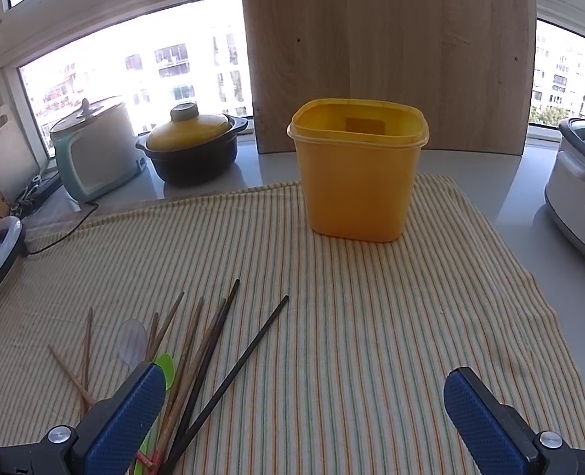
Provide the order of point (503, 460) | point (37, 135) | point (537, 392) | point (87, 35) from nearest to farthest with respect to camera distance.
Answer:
point (503, 460), point (537, 392), point (87, 35), point (37, 135)

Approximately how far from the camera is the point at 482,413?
7.2 cm

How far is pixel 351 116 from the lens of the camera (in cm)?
38.2

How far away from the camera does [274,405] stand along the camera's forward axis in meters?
0.25

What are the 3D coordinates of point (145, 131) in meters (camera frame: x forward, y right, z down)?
(0.708, -0.343, -0.253)

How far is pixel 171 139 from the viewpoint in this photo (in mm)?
485

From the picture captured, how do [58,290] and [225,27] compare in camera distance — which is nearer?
[58,290]

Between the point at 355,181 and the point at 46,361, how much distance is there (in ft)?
1.26

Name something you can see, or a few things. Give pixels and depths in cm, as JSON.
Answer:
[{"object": "yellow bin", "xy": [357, 171], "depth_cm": 31.6}]

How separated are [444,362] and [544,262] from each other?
0.22 metres

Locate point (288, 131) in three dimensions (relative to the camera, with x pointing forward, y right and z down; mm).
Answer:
(331, -4, -108)

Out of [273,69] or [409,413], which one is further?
[273,69]

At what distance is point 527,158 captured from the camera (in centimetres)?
55.7

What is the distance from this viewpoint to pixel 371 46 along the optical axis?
480 mm

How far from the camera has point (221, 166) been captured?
0.54m

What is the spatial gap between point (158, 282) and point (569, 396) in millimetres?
450

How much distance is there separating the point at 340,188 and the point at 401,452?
0.825 feet

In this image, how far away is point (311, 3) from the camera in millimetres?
443
